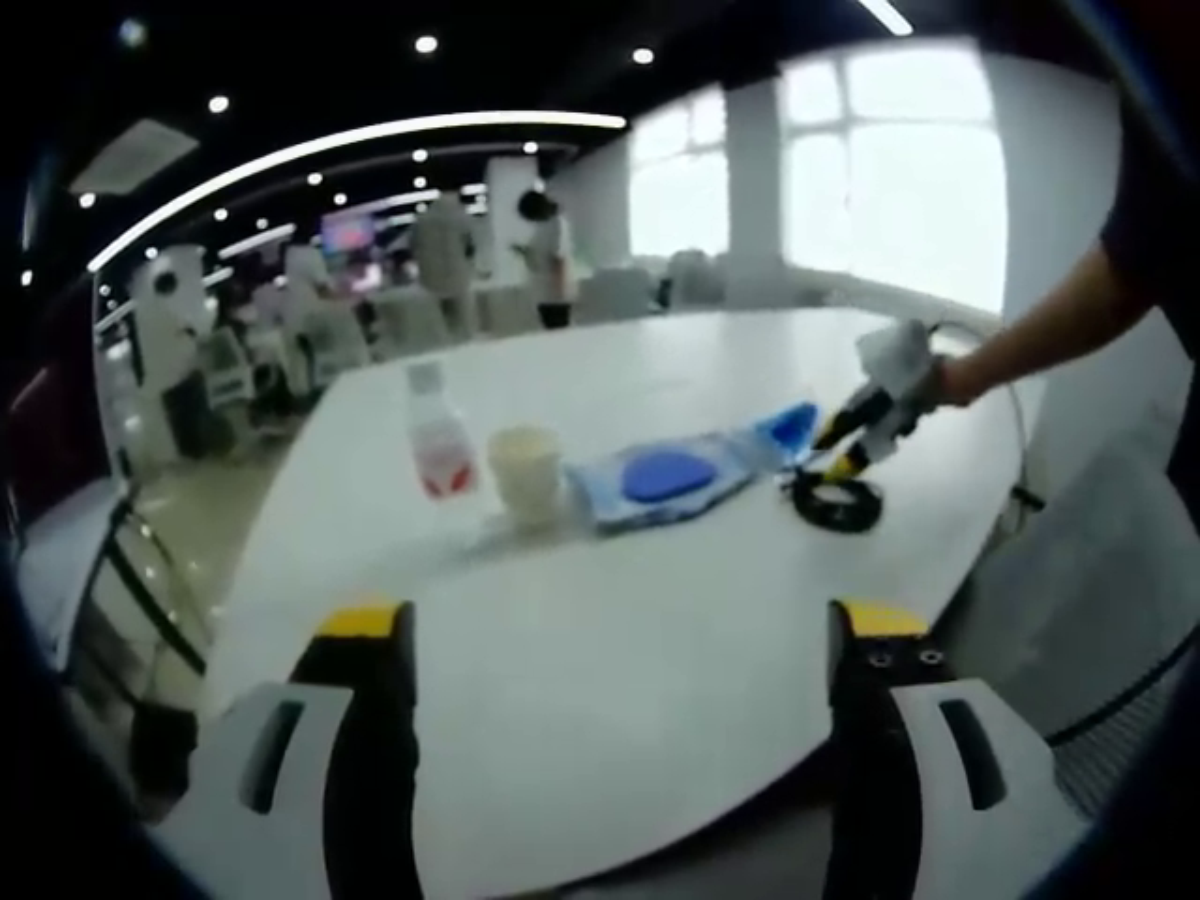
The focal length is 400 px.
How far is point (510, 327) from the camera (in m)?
3.185
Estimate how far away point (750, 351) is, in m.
0.940
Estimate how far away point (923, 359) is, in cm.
27.5
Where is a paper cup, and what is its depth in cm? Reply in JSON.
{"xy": [522, 454], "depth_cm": 33.8}
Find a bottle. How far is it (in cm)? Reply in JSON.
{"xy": [443, 450], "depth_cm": 29.8}
